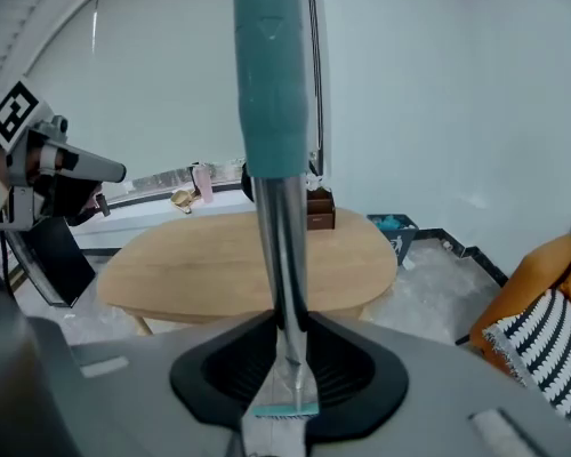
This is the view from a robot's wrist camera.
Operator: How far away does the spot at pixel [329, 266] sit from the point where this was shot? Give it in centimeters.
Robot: 41.0
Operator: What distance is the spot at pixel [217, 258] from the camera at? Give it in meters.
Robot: 0.477
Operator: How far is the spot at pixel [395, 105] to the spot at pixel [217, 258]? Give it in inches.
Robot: 42.8
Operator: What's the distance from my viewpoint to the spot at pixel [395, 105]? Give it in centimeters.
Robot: 69.6
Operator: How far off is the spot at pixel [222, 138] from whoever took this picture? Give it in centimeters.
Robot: 104.2
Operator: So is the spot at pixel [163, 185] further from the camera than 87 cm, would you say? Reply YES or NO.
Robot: YES.
